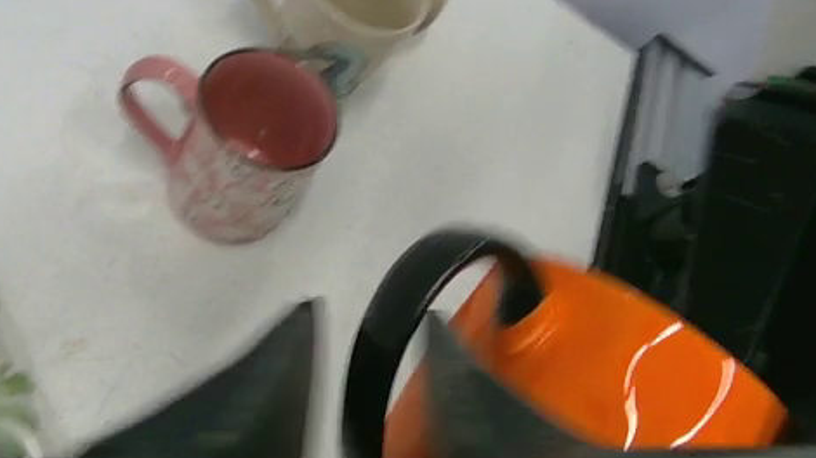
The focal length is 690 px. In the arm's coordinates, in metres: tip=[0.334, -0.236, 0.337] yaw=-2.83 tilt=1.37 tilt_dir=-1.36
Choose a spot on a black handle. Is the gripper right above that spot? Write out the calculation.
Black handle: pixel (370, 372)
Spot straight below the gripper: (365, 320)
Error right in the picture ≈ -0.006 m
Error up in the picture ≈ -0.017 m
Picture right, in the arm's axes = (cos(yaw), sin(yaw)) = (cos(-2.83), sin(-2.83)) = (-0.952, -0.307)
Picture up, in the arm's axes = (-sin(yaw), cos(yaw)) = (0.307, -0.952)
Move = error right × picture right + error up × picture up = -0.006 × (-0.952, -0.307) + (-0.017) × (0.307, -0.952) = (0.000, 0.018) m
New position = tip + move = (0.334, -0.236) + (0.000, 0.018) = (0.334, -0.218) m
Length of the move = √(0.000² + 0.018²) = 0.018 m
Lined up (within 0.02 m)? 0.018 < 0.02, so yes
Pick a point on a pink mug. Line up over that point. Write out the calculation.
Pink mug: pixel (250, 163)
Spot straight below the gripper: (365, 320)
Error right in the picture ≈ 0.010 m, after correcting for the viewing angle (in raw pixels, the point is left of the landing spot)
Error up in the picture ≈ 0.161 m
Picture right, in the arm's axes = (cos(yaw), sin(yaw)) = (cos(-2.83), sin(-2.83)) = (-0.952, -0.307)
Picture up, in the arm's axes = (-sin(yaw), cos(yaw)) = (0.307, -0.952)
Move = error right × picture right + error up × picture up = 0.010 × (-0.952, -0.307) + 0.161 × (0.307, -0.952) = (0.040, -0.156) m
New position = tip + move = (0.334, -0.236) + (0.040, -0.156) = (0.374, -0.392) m
Length of the move = √(0.040² + (-0.156)²) = 0.161 m
Lined up to begin with (within 0.02 m)? 0.161 ≥ 0.02, so no
